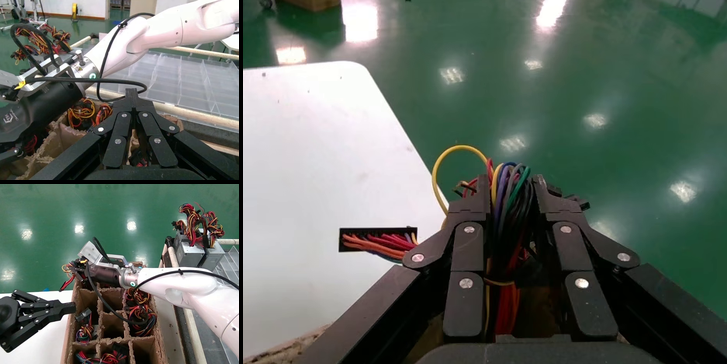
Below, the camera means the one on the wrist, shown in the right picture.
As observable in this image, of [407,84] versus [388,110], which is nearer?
[388,110]

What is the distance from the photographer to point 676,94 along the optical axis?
8.411 ft

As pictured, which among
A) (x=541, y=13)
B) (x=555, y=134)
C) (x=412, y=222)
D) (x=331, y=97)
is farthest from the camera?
(x=541, y=13)

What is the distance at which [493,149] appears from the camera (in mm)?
1734

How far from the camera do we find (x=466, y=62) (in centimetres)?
225.0

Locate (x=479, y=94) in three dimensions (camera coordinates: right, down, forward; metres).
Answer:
(-0.030, -0.530, 2.043)

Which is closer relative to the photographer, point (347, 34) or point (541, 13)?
point (347, 34)

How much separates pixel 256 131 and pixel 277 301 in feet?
1.028

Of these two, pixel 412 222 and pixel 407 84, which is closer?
pixel 412 222

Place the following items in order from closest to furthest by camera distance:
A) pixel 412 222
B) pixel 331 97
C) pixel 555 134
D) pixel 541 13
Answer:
pixel 412 222, pixel 331 97, pixel 555 134, pixel 541 13

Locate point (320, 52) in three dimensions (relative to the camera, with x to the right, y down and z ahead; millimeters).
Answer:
(-971, -765, 2005)

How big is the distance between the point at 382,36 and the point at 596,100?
4.912ft

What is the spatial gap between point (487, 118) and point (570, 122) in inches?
20.39

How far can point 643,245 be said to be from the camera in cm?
150.6

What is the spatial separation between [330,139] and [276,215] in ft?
0.551

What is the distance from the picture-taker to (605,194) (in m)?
1.675

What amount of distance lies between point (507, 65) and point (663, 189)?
1283mm

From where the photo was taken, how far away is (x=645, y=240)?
1528 millimetres

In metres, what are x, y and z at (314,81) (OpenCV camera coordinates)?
(-0.342, -0.200, 0.681)

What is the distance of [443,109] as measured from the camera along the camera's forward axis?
1874 mm

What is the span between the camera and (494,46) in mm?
2480

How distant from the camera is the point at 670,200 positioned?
1.746 meters

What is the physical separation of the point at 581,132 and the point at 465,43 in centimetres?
109.3
